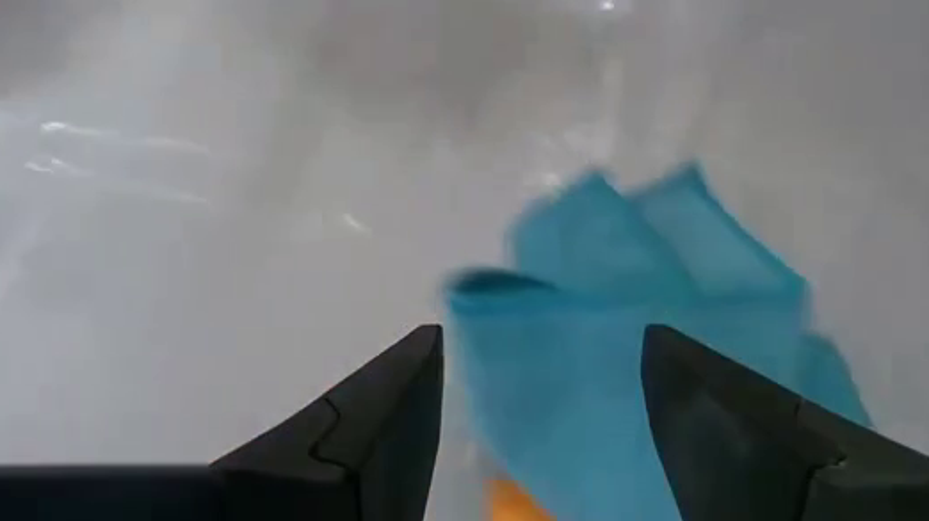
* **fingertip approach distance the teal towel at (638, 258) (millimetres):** 127
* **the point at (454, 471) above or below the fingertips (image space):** below
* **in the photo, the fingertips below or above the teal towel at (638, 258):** below
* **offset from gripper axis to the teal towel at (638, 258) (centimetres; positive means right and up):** [4.8, -2.7]
